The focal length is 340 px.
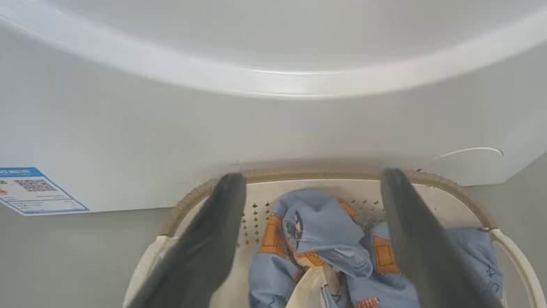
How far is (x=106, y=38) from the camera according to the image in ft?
0.66

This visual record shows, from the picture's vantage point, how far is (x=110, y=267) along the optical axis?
0.40m

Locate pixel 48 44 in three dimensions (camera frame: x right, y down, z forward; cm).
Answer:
(-11.6, -5.7, 18.8)

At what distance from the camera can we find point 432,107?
0.861 feet

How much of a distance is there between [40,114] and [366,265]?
0.868 feet

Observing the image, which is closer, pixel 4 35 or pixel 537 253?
pixel 4 35

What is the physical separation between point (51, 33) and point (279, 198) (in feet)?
0.68

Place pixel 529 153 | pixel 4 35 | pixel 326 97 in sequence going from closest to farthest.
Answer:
pixel 4 35, pixel 326 97, pixel 529 153

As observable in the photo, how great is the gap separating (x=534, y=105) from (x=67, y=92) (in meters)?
0.35

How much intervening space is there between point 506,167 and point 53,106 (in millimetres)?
450

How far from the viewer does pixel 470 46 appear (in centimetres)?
22.0

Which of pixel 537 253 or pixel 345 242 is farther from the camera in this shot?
pixel 537 253

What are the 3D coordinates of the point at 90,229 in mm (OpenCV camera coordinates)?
(-198, 81, 416)

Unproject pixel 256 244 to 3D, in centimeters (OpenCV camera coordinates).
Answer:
(-1.6, 8.9, 35.8)

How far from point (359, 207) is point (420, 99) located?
0.13 m

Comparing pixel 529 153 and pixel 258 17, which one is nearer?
pixel 258 17

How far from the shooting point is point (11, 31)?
17.8 centimetres

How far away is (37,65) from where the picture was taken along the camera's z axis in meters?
0.20

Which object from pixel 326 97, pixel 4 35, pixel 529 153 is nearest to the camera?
pixel 4 35

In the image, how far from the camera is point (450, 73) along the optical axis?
0.23 metres

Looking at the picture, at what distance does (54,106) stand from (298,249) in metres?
0.19

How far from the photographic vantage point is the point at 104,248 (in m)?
0.41

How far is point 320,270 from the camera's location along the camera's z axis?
0.30 m
